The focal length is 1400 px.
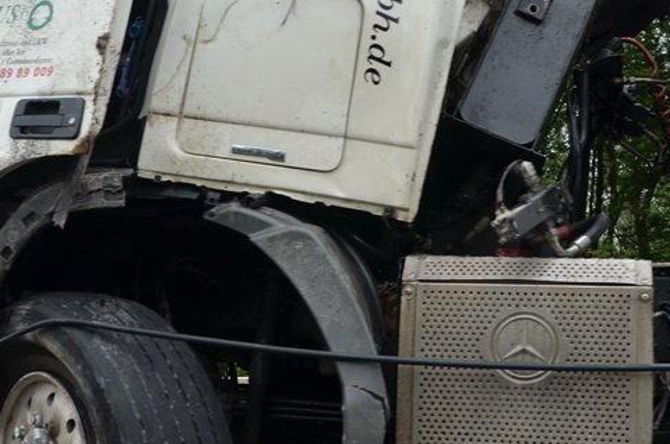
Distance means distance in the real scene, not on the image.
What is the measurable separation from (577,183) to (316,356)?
54.6 inches

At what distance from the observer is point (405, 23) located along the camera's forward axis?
434cm

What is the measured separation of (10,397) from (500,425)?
1.63 metres

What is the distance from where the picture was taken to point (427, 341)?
4.24 metres

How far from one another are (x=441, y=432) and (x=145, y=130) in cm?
135

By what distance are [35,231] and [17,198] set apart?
1.26 ft

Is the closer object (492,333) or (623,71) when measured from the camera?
(492,333)

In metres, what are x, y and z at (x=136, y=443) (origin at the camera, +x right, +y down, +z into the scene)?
(-0.59, 0.65, 4.20)

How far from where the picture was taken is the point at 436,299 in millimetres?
4264

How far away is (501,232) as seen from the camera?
14.0ft

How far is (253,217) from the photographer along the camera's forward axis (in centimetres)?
438

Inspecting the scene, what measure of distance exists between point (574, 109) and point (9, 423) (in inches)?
90.4

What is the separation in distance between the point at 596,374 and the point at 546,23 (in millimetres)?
1190

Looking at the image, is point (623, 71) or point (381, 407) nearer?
point (381, 407)

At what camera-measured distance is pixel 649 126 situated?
18.0ft

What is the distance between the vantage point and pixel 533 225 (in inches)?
167

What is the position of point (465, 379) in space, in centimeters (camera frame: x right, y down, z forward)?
(39, 46, 419)

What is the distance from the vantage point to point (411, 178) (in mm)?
4307

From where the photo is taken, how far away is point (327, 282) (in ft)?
14.0

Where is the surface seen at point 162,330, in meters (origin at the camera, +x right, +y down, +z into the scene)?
(-0.55, 0.34, 4.51)

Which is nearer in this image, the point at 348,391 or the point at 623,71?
the point at 348,391
